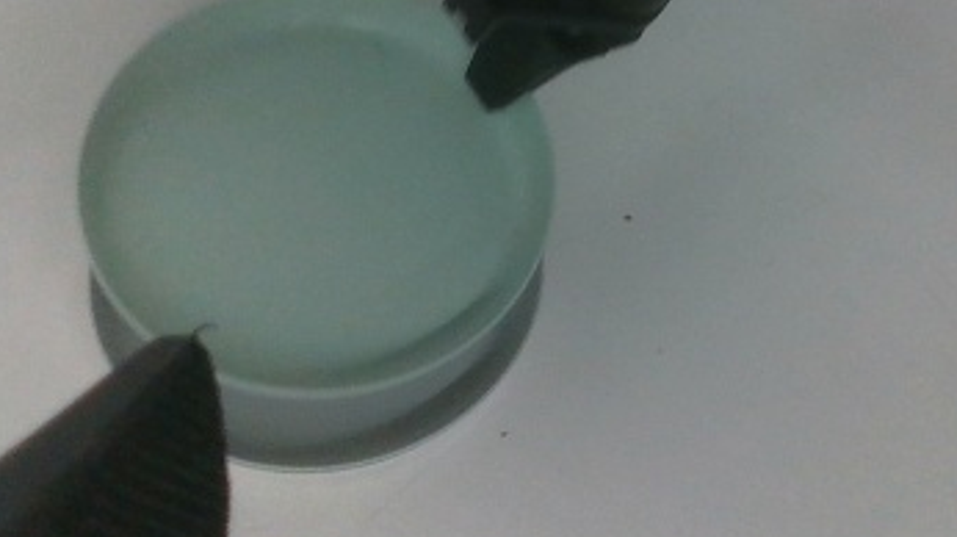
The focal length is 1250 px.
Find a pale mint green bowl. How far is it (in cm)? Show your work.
Location: (319, 197)
Edge pixels: (84, 225), (546, 225)
Apparent span = 546 - 84 = 462 px
Actual span: about 17.4 cm
Distance = focal length * actual span / apparent span = 1250 * 17.4 / 462 = 47.1 cm
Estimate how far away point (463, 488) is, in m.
0.501
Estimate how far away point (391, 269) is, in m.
0.486
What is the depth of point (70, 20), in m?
0.618
